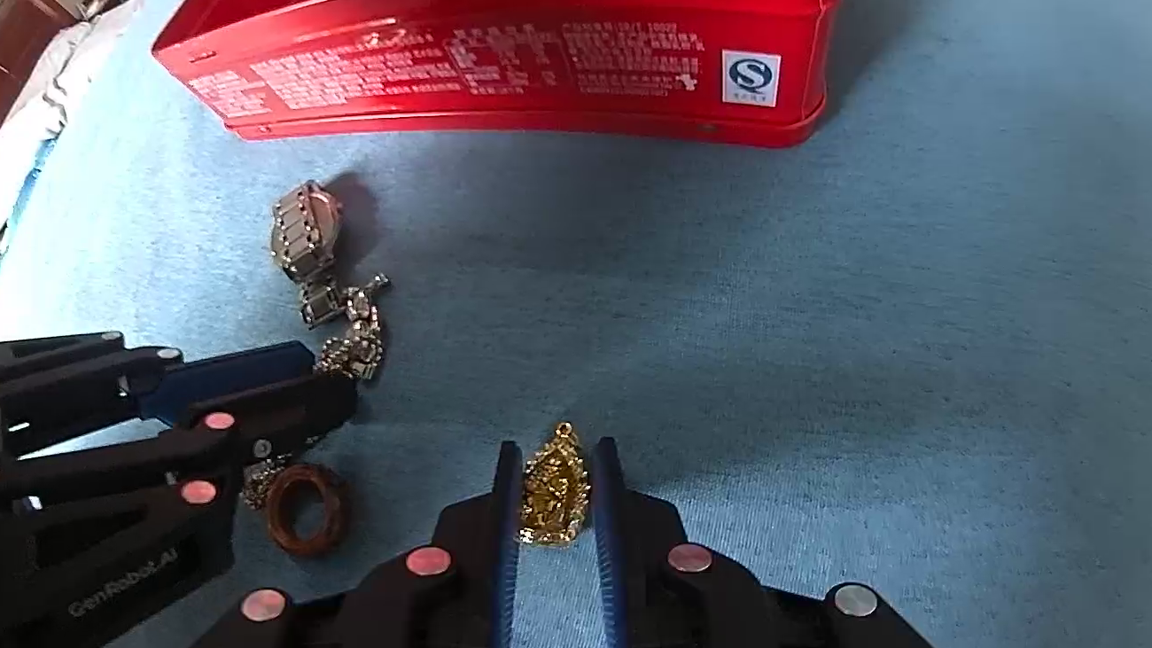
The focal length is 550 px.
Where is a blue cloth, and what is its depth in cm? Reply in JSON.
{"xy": [946, 350], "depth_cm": 11.6}
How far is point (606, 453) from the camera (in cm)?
11.0
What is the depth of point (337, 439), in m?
0.150
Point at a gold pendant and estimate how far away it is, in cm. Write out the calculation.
Pixel: (553, 479)
Edges: (552, 544), (561, 423)
Apparent size = √((561 − 552)² + (544 − 423)²) = 121 px
Real size ≈ 2.9 cm
Depth = focal length × real size ÷ apparent size = 550 × 2.9 ÷ 121 = 13.2 cm
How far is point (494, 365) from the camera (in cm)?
14.6
